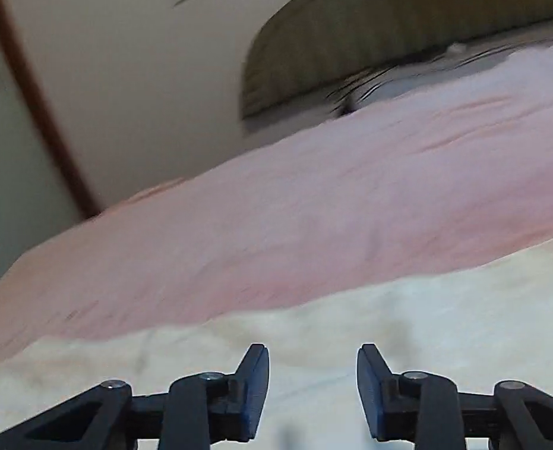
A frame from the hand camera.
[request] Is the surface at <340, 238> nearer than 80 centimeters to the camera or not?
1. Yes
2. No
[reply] 1. Yes
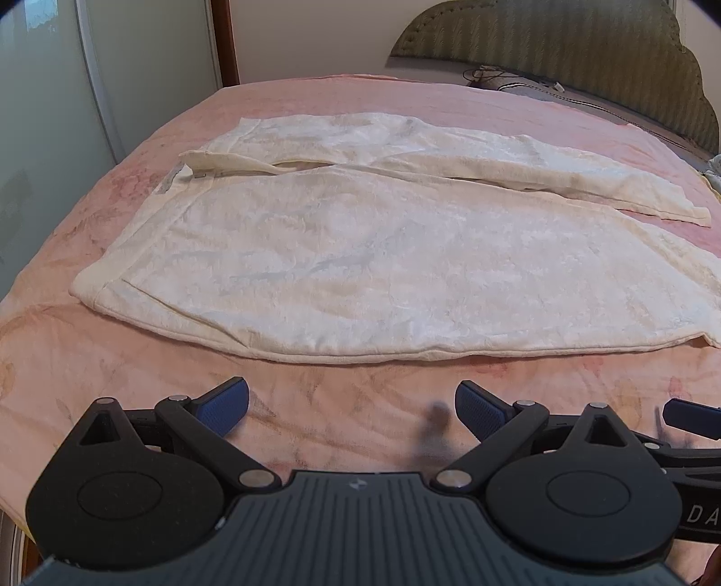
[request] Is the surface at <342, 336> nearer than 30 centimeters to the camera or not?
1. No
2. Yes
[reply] 2. Yes
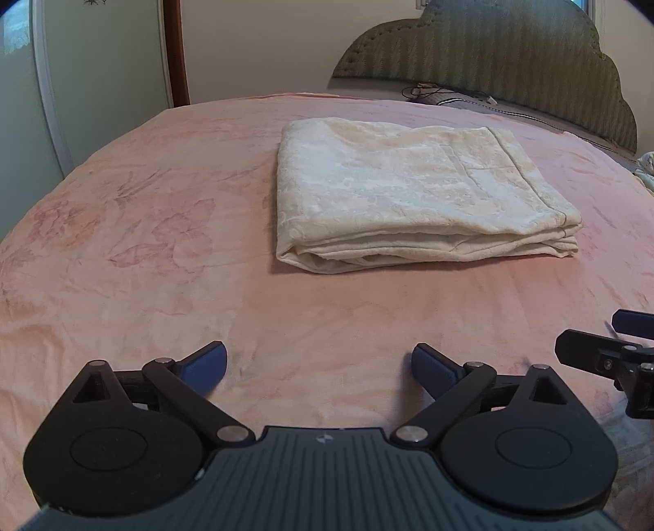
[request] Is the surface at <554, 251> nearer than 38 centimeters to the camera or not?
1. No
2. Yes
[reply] 2. Yes
